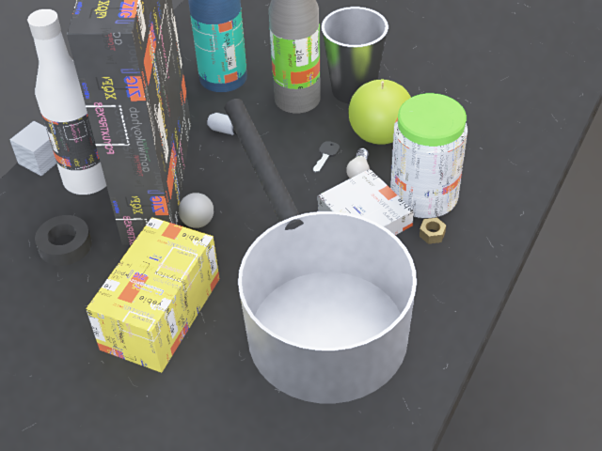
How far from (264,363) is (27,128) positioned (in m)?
0.450

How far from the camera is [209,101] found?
1215 millimetres

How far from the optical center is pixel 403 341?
2.954ft

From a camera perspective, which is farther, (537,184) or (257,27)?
(257,27)

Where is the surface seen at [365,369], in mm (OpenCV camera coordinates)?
(60, 135, 874)

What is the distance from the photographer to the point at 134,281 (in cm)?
92.5

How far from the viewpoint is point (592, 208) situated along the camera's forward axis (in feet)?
6.196

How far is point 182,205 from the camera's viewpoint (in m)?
1.044

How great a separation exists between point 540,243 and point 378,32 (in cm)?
80.4

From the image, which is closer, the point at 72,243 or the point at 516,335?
the point at 72,243

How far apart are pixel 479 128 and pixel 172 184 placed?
0.394 m

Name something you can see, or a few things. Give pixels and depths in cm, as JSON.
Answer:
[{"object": "bulb", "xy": [357, 163], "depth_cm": 109.1}, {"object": "key", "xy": [327, 152], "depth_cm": 113.9}]

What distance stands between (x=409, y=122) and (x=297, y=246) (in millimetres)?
177

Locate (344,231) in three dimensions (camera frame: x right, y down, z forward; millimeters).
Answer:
(45, 6, 963)

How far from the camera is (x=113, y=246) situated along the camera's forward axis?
1.052 metres

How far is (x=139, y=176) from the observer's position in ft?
3.182

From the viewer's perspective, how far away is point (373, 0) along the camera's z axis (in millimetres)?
1355

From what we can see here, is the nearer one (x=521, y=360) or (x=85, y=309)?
(x=85, y=309)
